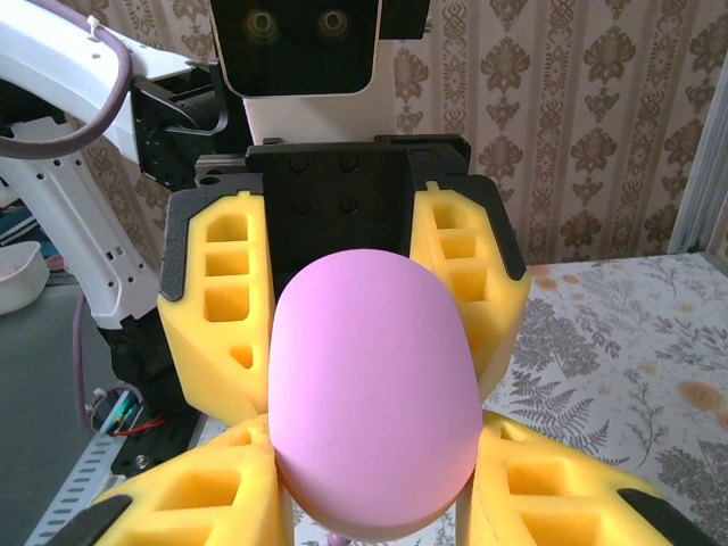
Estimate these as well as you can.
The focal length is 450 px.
Let me know the depth of pixel [36, 133].
A: 64.7cm
B: 36.8cm
C: 20.9cm
=> B
In three-dimensional space, how far apart are pixel [279, 432] and pixel [16, 305]?
A: 89.6cm
B: 258.9cm
C: 52.8cm
D: 152.3cm
=> A
Give the depth of pixel [16, 305] relative to the camera.
A: 75.3cm
B: 159.0cm
C: 109.4cm
=> A
depth of pixel [685, 479]
A: 39.7cm
B: 20.2cm
=> A
Along the viewing direction, how far away is pixel [279, 432]?
A: 4.5cm
B: 7.6cm
=> B
What's the depth to pixel [551, 303]?
A: 62.5cm
B: 125.7cm
=> A
